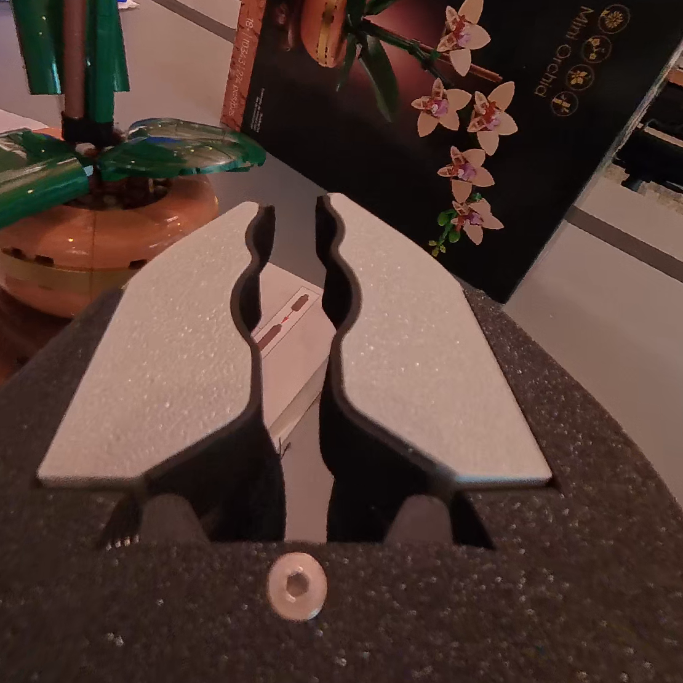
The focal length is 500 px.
- camera distance: the spot at [623, 163] less than the spot at [402, 58]? (yes/no)
- No.
- what is distance of the spot at [409, 272] to the camera
[centimeters] Roughly is fine.
- 10 cm.
- Which one is closer to the lens, the spot at [98, 118] or the spot at [480, 35], in this image?
- The spot at [98, 118].
- Estimate depth: the spot at [168, 82]. [centimeters] Roughly is fine.
- 40 cm.
- Estimate the camera's range to the spot at [427, 289]. [centimeters] Roughly is fine.
- 10 cm.
- What's the 3D distance the spot at [427, 289] to the spot at [168, 82] (centimeters)? Roughly is fine.
- 41 cm.
